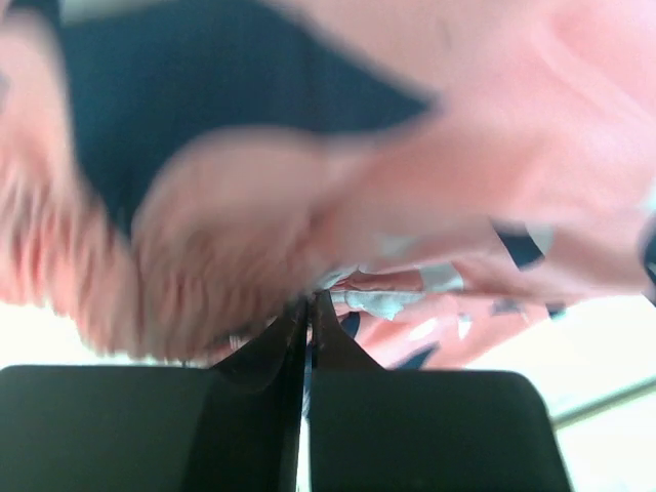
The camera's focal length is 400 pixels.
<question>Relative to the camera, is the spot at [518, 230] farther off than the spot at [444, 415]? Reply YES or NO.</question>
<answer>YES.</answer>
<question>How far off is the spot at [15, 221] from whoever took this picture? I need it in inches. No need to be exact.</question>
<answer>5 inches.</answer>
<question>Hey, which is nearer the camera, the spot at [88, 31] or the spot at [492, 198]?</question>
<answer>The spot at [88, 31].</answer>
<question>Which object has the greater depth, the spot at [18, 117] or the spot at [464, 240]?</question>
<answer>The spot at [464, 240].</answer>
